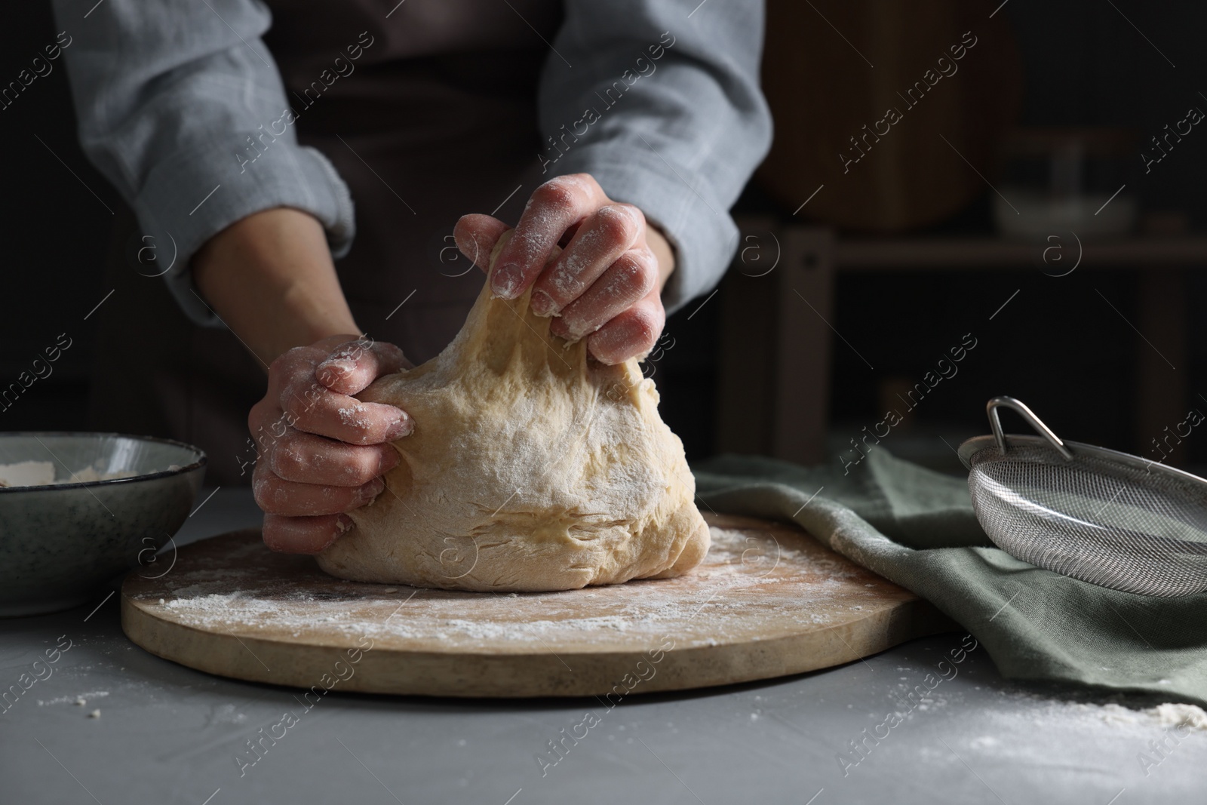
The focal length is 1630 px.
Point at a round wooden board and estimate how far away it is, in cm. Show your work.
Position in the image: (526, 636)
Endpoints: (122, 624), (943, 618)
Apparent size = √((943 - 122)² + (624 - 618)²) = 821 px
True size ≈ 41.4 cm
Distance = focal length · true size / apparent size = 1630 · 41.4 / 821 = 82.2 cm
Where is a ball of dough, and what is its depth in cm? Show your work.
Position in the image: (524, 471)
Endpoints: (386, 474), (687, 467)
Apparent size = √((687 - 386)² + (474 - 467)²) = 301 px
True size ≈ 16.8 cm
Distance = focal length · true size / apparent size = 1630 · 16.8 / 301 = 91.0 cm
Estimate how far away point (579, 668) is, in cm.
76.9
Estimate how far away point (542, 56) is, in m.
1.305
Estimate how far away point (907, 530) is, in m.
1.023
